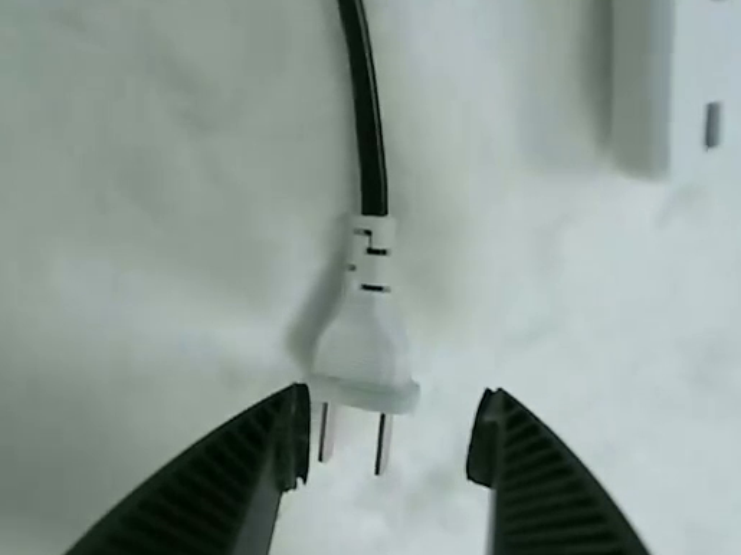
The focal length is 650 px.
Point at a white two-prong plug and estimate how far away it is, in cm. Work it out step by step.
Position in the image: (360, 371)
Endpoints: (314, 353), (406, 339)
Span in pixels = √((406 - 314)² + (353 - 339)²) = 93 px
Real span ≈ 2.0 cm
Distance from the camera = focal length × real span / span in pixels = 650 × 2.0 / 93 = 14.0 cm
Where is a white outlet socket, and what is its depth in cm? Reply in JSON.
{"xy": [705, 102], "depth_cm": 10.5}
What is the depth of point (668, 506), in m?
0.155
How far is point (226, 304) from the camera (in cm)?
14.1
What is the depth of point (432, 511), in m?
0.158
